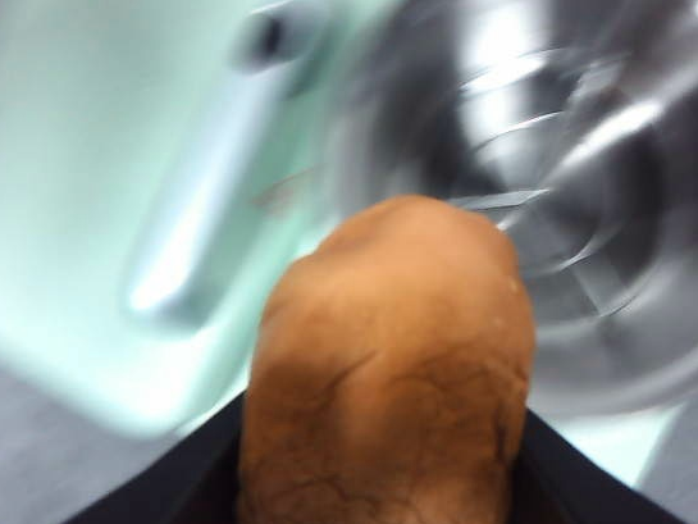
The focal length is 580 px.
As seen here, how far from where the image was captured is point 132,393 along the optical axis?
260mm

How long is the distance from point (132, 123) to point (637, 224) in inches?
8.31

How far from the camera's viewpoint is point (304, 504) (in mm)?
83

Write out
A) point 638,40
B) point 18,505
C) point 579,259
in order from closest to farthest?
point 638,40 → point 579,259 → point 18,505

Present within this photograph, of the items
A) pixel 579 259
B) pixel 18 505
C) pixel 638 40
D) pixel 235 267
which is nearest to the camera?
pixel 638 40

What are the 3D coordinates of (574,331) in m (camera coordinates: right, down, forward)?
(0.082, 0.025, 0.209)

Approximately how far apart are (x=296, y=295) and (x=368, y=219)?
0.73 inches

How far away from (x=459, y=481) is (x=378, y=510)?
0.50 inches

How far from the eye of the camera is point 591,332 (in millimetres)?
205

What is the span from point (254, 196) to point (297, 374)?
0.16 metres

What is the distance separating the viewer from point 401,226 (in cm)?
9.3

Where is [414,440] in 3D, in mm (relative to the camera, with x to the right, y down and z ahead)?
(10, 26, 84)

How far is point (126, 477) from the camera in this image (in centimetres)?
35.2

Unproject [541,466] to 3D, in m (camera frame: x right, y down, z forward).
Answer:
(0.028, 0.030, 0.085)

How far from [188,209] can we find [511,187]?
0.12 meters

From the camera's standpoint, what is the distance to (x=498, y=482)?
0.09 meters

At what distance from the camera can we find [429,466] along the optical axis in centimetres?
8.4

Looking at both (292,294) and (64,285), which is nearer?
(292,294)

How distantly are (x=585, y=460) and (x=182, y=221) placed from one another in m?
0.17

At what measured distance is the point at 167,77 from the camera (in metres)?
0.25

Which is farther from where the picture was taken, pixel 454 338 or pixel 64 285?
pixel 64 285

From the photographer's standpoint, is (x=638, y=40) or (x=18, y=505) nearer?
(x=638, y=40)

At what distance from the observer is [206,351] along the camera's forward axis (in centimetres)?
25.2
